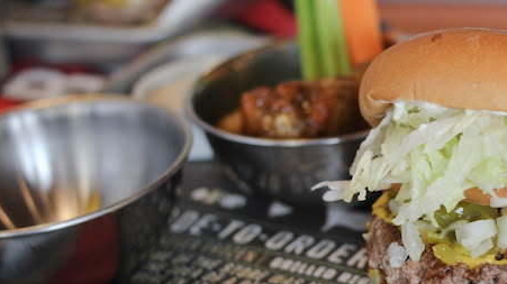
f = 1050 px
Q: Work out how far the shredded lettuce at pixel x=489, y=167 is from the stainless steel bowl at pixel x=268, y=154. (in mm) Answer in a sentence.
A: Measured in 3D, the distance from the shredded lettuce at pixel x=489, y=167 to the stainless steel bowl at pixel x=268, y=154 is 138 mm.
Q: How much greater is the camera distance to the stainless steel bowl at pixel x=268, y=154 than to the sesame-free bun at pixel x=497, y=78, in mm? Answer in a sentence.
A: Along the depth axis, the stainless steel bowl at pixel x=268, y=154 lies beyond the sesame-free bun at pixel x=497, y=78 by 118 mm.
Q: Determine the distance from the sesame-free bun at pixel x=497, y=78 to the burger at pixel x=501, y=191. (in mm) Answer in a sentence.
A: The distance from the sesame-free bun at pixel x=497, y=78 to the burger at pixel x=501, y=191 is 47 mm.
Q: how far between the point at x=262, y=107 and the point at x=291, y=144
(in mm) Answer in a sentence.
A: A string stretched from the point at x=262, y=107 to the point at x=291, y=144 would measure 38 mm.
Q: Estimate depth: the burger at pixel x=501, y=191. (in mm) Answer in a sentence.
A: The burger at pixel x=501, y=191 lies at roughly 416 mm from the camera.
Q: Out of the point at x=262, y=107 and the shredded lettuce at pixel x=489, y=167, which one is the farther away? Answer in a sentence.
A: Measured from the camera, the farther of the point at x=262, y=107 and the shredded lettuce at pixel x=489, y=167 is the point at x=262, y=107.
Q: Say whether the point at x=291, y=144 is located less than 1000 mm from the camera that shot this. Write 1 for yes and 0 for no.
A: 1
